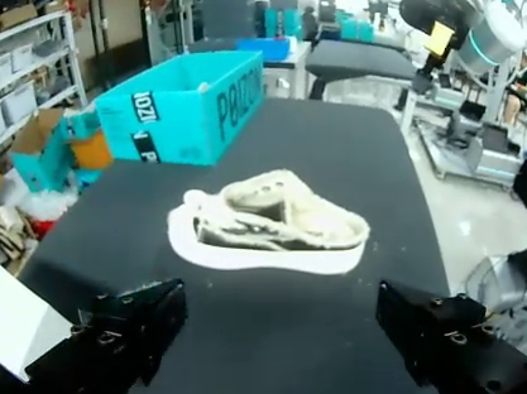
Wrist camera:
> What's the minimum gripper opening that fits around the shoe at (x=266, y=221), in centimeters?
12.1 cm
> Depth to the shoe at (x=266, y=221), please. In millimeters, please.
271 mm
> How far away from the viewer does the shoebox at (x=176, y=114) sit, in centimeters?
45.1 cm
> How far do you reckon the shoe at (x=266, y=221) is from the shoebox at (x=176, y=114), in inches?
12.1 in
